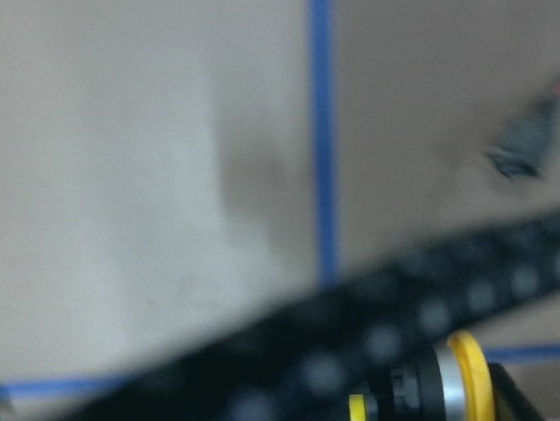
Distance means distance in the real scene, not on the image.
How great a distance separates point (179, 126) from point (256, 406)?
0.16m

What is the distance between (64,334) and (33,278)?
0.04 m

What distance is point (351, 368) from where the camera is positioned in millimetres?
138

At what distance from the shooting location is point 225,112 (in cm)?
25.3

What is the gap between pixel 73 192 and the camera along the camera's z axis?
265 mm

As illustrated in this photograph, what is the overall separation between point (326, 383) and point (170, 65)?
0.17 metres

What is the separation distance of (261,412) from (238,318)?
5.96 inches

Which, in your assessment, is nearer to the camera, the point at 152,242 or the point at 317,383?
the point at 317,383

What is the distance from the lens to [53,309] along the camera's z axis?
28.3 cm

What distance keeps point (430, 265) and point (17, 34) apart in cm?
21.7

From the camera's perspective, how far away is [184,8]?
24.0cm

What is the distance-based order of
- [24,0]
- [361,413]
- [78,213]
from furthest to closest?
[78,213], [24,0], [361,413]

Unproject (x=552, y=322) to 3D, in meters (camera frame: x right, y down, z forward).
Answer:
(0.151, 0.062, 0.271)

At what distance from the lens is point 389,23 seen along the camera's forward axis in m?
0.24

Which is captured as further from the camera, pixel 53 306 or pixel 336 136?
pixel 53 306

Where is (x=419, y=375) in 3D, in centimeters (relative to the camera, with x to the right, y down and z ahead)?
(3.8, 4.5, 13.6)

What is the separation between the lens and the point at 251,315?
11.11 inches

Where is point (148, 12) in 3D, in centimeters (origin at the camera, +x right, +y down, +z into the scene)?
(-6.2, -9.4, 24.1)

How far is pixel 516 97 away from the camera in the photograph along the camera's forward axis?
0.809ft

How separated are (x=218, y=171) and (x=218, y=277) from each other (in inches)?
2.29

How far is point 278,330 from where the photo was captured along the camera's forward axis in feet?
0.48

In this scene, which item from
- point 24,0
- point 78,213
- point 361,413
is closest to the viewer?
point 361,413

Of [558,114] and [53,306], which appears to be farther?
[53,306]
